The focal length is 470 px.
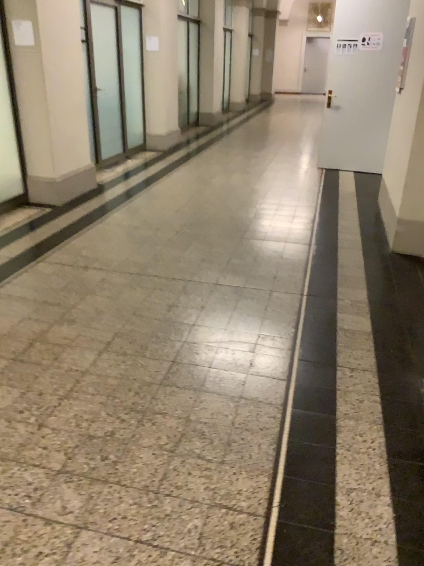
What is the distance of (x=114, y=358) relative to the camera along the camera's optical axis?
253 centimetres

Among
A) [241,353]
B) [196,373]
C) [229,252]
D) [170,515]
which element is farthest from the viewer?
[229,252]

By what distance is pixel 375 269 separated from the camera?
3.66 m

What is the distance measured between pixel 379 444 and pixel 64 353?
5.38ft

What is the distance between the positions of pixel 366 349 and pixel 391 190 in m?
2.35

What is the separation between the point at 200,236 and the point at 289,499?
2.83 metres

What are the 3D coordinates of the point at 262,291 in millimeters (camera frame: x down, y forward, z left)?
(104, 3268, -358)

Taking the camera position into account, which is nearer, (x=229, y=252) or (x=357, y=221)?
(x=229, y=252)

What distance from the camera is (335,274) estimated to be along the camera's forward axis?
11.8 feet

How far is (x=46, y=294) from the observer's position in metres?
3.19

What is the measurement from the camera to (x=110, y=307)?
3.04 m

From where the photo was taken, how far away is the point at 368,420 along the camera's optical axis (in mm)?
2125

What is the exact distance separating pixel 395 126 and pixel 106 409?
4018mm

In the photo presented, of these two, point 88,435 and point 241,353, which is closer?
point 88,435

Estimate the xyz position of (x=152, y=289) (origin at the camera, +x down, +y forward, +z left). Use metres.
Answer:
(0.09, 3.28, 0.41)

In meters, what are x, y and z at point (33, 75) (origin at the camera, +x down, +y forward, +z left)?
(-1.93, 4.53, 1.71)

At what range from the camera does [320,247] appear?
13.4 ft

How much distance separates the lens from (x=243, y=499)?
1732 millimetres

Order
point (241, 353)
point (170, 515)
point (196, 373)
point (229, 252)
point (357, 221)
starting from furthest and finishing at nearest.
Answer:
point (357, 221) > point (229, 252) > point (241, 353) > point (196, 373) > point (170, 515)

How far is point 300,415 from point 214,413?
1.28 feet

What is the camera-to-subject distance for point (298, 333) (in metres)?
2.78

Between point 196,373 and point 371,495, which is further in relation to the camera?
point 196,373

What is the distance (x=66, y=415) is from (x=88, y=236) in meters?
2.37
